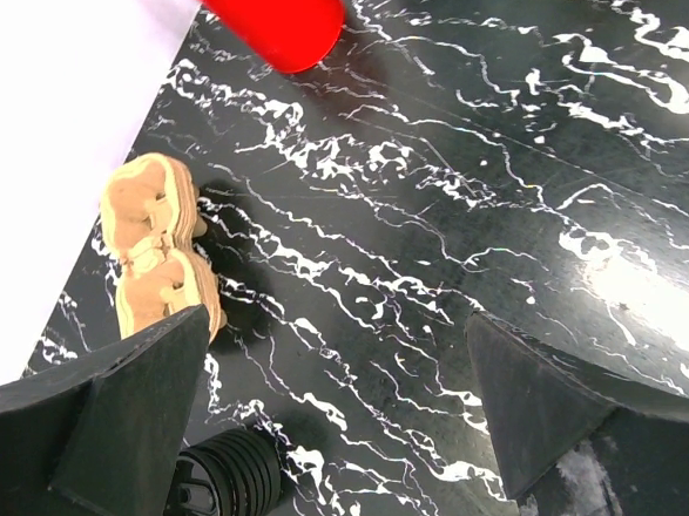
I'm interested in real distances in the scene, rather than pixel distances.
### What's the straight distance from pixel (229,362) over to pixel (42,25)?
Measured in 3D, the distance from pixel (229,362) to pixel (42,25) is 38.6 centimeters.

### Next, the distance between pixel (139,0) and pixel (198,463).
The real-world distance between pixel (139,0) and pixel (198,463) is approximately 49.1 centimeters.

### Between pixel (42,25) and pixel (190,120), what's closest to the camera?
In the depth comparison of pixel (42,25) and pixel (190,120), the closer one is pixel (42,25).

### Tell me the distance between the camera and pixel (670,201).
The camera sees pixel (670,201) at a depth of 34.6 centimeters.

